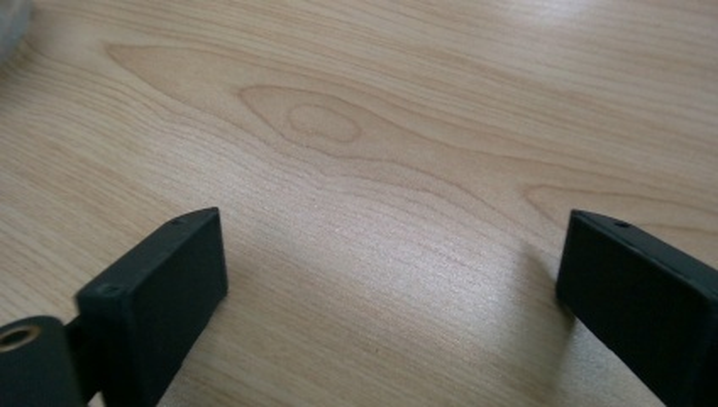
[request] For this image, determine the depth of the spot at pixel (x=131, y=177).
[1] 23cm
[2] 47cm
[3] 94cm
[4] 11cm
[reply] [4]
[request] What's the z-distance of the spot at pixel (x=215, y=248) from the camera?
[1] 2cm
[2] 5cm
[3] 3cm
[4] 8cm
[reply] [4]
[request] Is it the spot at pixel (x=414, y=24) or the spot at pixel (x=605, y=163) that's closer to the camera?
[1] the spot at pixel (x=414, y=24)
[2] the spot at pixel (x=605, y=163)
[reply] [2]
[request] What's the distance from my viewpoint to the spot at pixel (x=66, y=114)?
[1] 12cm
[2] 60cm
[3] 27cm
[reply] [1]
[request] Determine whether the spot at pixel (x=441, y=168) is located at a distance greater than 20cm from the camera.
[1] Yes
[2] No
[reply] [2]
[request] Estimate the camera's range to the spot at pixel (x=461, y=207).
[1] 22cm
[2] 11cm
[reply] [2]
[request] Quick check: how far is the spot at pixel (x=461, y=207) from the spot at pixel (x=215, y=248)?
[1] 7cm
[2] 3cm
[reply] [1]
